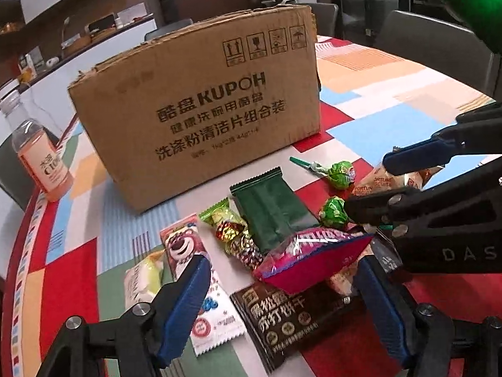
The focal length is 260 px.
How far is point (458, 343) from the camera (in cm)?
5.4
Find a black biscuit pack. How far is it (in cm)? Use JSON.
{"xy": [286, 322], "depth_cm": 13.9}
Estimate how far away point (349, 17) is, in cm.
160.9
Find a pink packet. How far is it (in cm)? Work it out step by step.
Pixel: (311, 259)
Edges: (266, 283), (349, 233)
Size in pixels = √((349 − 266)² + (283 − 233)²) = 97 px
Actual size ≈ 4.7 cm
Depth = focal length × actual size ÷ size in pixels = 260 × 4.7 ÷ 97 = 12.6 cm
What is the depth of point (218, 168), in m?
0.257
